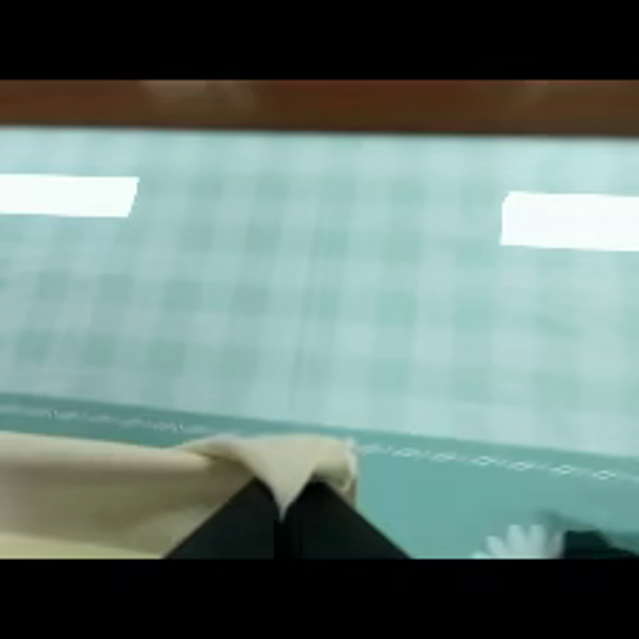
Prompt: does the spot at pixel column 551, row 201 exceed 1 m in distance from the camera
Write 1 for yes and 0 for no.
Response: 0

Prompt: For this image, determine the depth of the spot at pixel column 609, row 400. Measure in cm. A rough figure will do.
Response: 61 cm

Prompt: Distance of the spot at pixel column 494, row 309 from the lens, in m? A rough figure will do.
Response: 0.66 m

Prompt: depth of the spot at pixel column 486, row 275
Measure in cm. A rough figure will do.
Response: 68 cm

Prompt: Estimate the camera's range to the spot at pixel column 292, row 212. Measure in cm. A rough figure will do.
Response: 74 cm

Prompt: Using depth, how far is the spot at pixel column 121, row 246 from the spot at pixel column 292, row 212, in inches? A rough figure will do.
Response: 8 in

